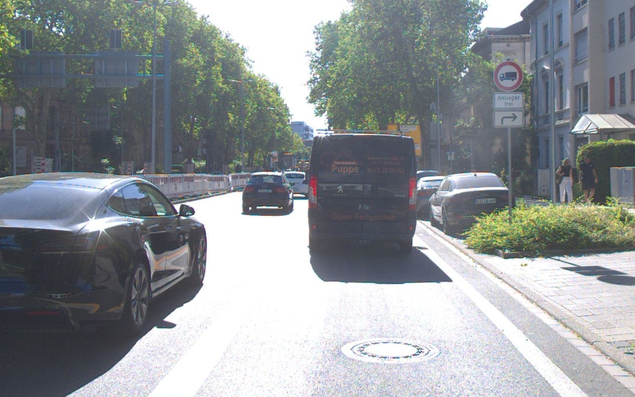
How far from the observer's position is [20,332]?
5.37 metres

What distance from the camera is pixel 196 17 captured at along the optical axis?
74175mm

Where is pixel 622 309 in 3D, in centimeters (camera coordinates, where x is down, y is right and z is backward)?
(114, 329, -758)

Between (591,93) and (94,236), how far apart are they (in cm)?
3514

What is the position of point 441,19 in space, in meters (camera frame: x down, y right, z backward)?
(-11.78, 8.53, -48.73)

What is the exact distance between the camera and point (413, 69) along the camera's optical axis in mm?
49895

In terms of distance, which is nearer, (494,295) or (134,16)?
(494,295)

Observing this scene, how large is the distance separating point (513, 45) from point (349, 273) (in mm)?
59481

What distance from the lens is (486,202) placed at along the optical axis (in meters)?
17.1

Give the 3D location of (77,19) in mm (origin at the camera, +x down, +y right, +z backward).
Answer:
(-10700, -14984, -45600)

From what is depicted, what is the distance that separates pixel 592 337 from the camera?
655 cm

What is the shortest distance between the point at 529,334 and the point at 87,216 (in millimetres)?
4143

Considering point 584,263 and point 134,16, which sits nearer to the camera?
point 584,263

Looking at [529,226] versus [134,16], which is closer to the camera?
[529,226]

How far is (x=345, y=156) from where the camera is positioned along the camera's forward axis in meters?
12.8

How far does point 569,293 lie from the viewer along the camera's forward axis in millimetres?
8720

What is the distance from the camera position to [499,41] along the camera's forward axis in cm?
6573

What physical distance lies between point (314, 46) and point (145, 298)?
70046mm

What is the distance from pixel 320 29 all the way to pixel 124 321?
71304mm

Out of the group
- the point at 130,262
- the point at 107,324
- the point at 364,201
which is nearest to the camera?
the point at 107,324

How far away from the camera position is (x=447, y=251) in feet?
46.1

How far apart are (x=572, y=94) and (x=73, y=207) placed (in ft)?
124

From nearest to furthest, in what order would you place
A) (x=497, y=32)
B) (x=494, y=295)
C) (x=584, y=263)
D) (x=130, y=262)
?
(x=130, y=262), (x=494, y=295), (x=584, y=263), (x=497, y=32)
